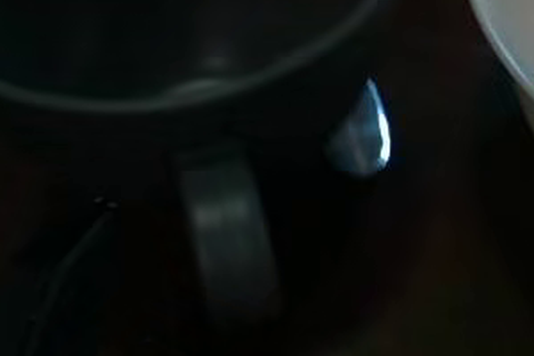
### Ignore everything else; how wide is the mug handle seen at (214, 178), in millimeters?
Around 10 mm

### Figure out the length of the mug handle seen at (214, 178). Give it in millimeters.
Around 26 mm

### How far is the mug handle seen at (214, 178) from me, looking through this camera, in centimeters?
Around 10.6 cm

